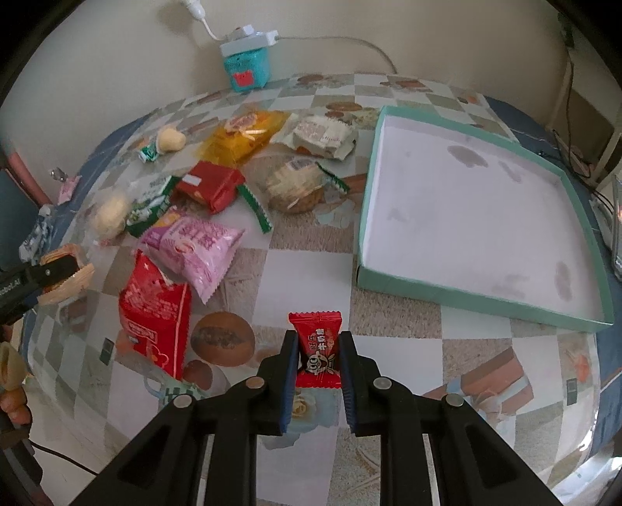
Input: Locate the table with one point. (Use "unknown" if it's out of view.)
Output: (408, 330)
Input: Estimate depth: the spot at (220, 288).
Output: Looks like 17.4 centimeters.
Input: Length of the straight line joining the spot at (269, 102) and the green tray near (482, 295)? (Use "unknown" if it's out of view.)
Output: Close to 40.2 centimeters.
Input: What's the distance to the small red candy near (318, 348) from the camera position? (Use "unknown" if it's out of view.)
Output: Estimated at 11.4 centimeters.
